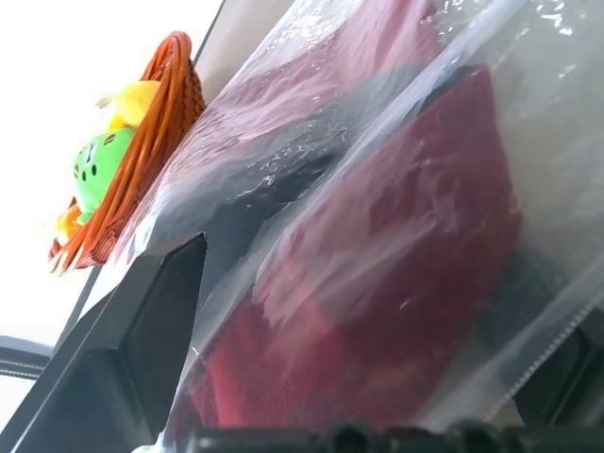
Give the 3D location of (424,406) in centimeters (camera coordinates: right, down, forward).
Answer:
(2.7, 4.0, 8.2)

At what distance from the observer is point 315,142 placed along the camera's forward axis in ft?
0.41

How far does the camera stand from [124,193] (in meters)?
0.23

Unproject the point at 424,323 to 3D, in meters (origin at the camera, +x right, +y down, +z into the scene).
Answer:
(0.028, 0.022, 0.085)

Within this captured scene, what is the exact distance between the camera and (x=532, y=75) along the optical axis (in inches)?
4.23

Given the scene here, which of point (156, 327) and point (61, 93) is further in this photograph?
point (61, 93)

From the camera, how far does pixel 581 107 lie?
0.10 meters

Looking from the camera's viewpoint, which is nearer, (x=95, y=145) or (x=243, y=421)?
(x=243, y=421)

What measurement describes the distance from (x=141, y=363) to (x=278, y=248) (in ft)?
0.17

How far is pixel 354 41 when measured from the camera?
152 millimetres

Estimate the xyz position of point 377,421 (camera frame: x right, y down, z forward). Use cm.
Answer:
(1.7, 4.3, 8.2)

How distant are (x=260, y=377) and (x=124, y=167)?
0.18m

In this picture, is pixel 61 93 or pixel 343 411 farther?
pixel 61 93

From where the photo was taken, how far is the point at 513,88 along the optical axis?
0.356ft

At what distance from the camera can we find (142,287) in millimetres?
72

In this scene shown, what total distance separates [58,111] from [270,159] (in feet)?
1.69

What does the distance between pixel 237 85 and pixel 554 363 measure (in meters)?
0.21

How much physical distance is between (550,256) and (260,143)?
104mm

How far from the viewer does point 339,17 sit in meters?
0.17

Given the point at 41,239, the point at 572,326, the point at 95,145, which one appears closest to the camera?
the point at 572,326

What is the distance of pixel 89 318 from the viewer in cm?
6.8

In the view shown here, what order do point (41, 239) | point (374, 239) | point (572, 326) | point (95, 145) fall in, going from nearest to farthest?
point (572, 326) → point (374, 239) → point (95, 145) → point (41, 239)

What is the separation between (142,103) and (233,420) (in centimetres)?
32.6
